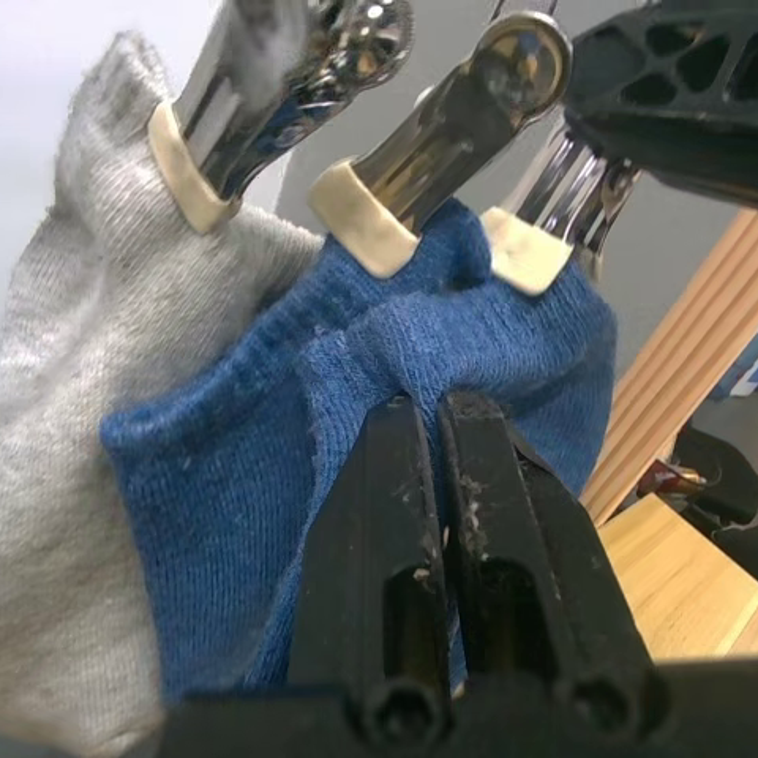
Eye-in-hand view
Longest side of the metal clips at (431, 142) — how long?
1.5 inches

the metal clips at (431, 142), width
0.6 inches

